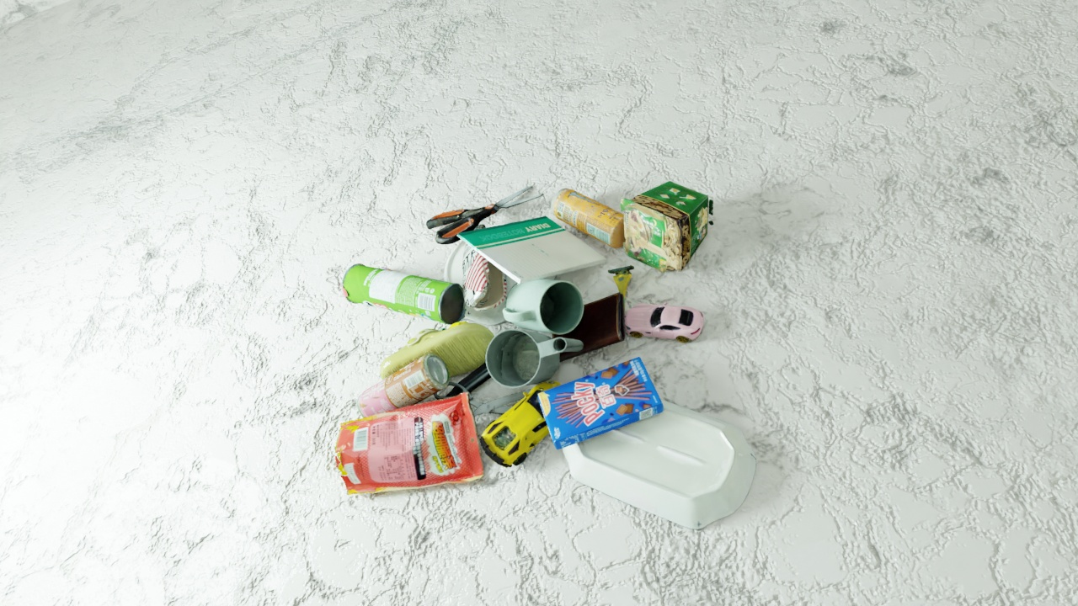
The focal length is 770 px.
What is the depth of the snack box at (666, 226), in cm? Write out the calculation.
Edges: (620, 206), (712, 206)
Real size across the line of sight ≈ 14.8 cm
Size in pixels = 712 − 620 = 92 px
Depth = focal length × real size / size in pixels = 770 × 14.8 / 92 = 123.9 cm
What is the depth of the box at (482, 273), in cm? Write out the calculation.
Edges: (478, 246), (477, 310)
Real size across the line of sight ≈ 10.5 cm
Size in pixels = √((478 − 477)² + (310 − 246)²) = 64 px
Depth = focal length × real size / size in pixels = 770 × 10.5 / 64 = 126.3 cm
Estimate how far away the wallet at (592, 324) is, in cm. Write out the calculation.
Edges: (621, 294), (561, 361)
Real size across the line of sight ≈ 13.8 cm
Size in pixels = √((621 − 561)² + (361 − 294)²) = 90 px
Depth = focal length × real size / size in pixels = 770 × 13.8 / 90 = 118.1 cm
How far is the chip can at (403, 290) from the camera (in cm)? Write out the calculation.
Edges: (342, 281), (464, 306)
Real size across the line of sight ≈ 21.0 cm
Size in pixels = √((464 − 342)² + (306 − 281)²) = 125 px
Depth = focal length × real size / size in pixels = 770 × 21.0 / 125 = 129.4 cm
